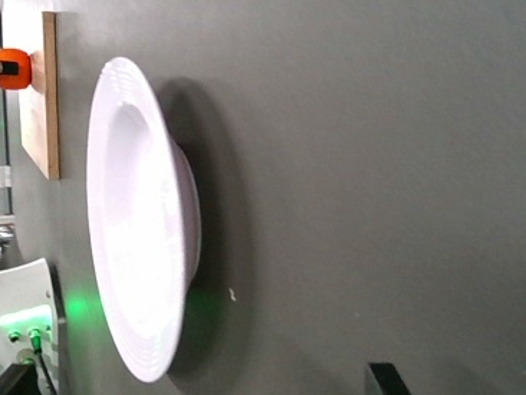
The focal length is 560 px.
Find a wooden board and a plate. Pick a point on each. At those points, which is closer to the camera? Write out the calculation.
Wooden board: pixel (39, 108), depth ≈ 83.0 cm
Plate: pixel (141, 191), depth ≈ 41.9 cm
Comparison: 41.9 < 83.0
Closer: plate
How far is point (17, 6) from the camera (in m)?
1.067
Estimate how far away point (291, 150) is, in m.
0.252
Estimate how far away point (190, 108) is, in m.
0.350
